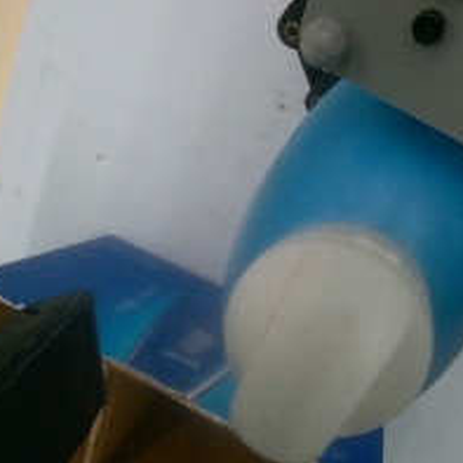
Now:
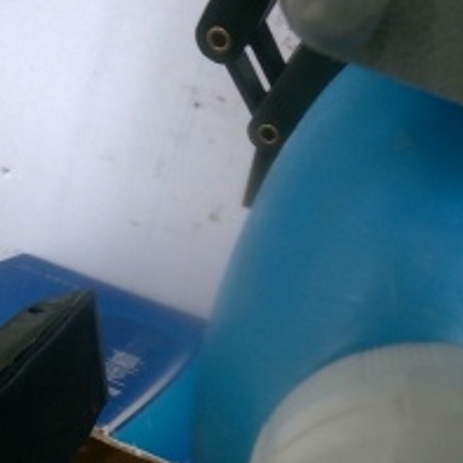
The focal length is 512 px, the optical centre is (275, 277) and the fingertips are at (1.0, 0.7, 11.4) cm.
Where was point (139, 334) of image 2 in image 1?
[211, 316]
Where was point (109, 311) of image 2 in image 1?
[186, 293]
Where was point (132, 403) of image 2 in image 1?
[210, 375]
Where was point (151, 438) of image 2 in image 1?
[227, 407]
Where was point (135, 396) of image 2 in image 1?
[212, 369]
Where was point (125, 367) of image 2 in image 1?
[202, 344]
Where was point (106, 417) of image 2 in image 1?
[186, 386]
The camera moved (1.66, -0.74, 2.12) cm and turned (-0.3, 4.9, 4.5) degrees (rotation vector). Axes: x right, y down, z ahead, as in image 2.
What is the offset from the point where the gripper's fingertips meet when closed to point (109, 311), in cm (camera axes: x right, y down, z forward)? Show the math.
In image 1: (186, 293)
Lens distortion: small
Corrected for the turn = (186, 293) rotated by (0.3, -4.9, -4.5) degrees = (142, 299)
Shift in x = 142 - 109 = 33 px
Pixels from centre = 142 - 275 = -133 px
Depth = (focal length * move right - pixels from centre * move ahead) / shift = (512 * 1.66 - (-133) * 2.12) / 33 = (849.92 - (-281.96)) / 33 = 1131.88 / 33 = 34.3 cm
Right of the camera = (x - centre x) * depth / focal length = (109 - 275) * 34.3 / 512 = -11.1 cm
Down from the camera = (y - centre y) * depth / focal length = (311 - 277) * 34.3 / 512 = 2.3 cm
From the fingertips = (right, down, depth) - fingertips = (-11.1, 2.3, 34.3) - (1.0, 0.7, 11.4) = (-12.1, 1.6, 22.9) cm
Would the fingertips close on that exact spot? no
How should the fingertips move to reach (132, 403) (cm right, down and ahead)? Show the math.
In image 1: (210, 375)
Lens distortion: small
Corrected for the turn = (210, 375) rotated by (0.3, -4.9, -4.5) degrees = (173, 380)
Shift in x = 173 - 132 = 41 px
Pixels from centre = 173 - 275 = -102 px
Depth = (focal length * move right - pixels from centre * move ahead) / shift = (512 * 1.66 - (-102) * 2.12) / 41 = (849.92 - (-216.24)) / 41 = 1066.16 / 41 = 26.0 cm
Right of the camera = (x - centre x) * depth / focal length = (132 - 275) * 26.0 / 512 = -7.3 cm
Down from the camera = (y - centre y) * depth / focal length = (403 - 277) * 26.0 / 512 = 6.4 cm
From the fingertips = (right, down, depth) - fingertips = (-7.3, 6.4, 26.0) - (1.0, 0.7, 11.4) = (-8.3, 5.7, 14.6) cm
Would the fingertips close on that exact spot? no
